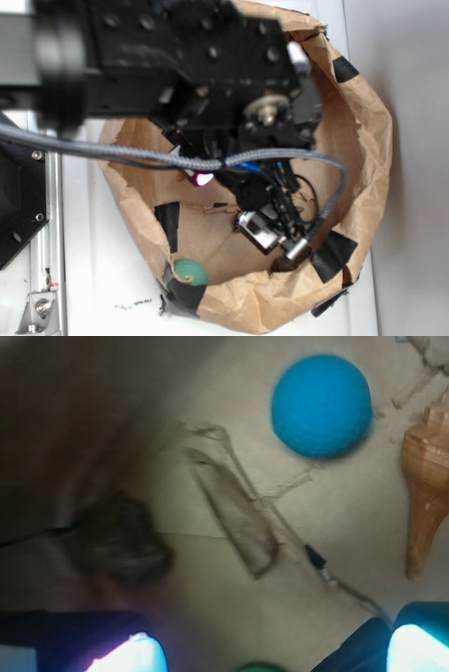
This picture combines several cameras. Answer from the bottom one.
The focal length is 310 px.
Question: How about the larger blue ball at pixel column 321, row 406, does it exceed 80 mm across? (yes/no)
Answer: no

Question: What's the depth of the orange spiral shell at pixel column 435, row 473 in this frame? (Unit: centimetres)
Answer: About 11.7 cm.

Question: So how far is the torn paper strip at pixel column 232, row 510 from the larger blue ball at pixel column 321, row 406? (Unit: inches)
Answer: They're about 2.2 in apart.

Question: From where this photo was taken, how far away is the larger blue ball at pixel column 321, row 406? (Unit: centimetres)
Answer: That's 11.2 cm.

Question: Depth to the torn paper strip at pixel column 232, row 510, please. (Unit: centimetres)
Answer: The torn paper strip at pixel column 232, row 510 sits about 13.0 cm away.

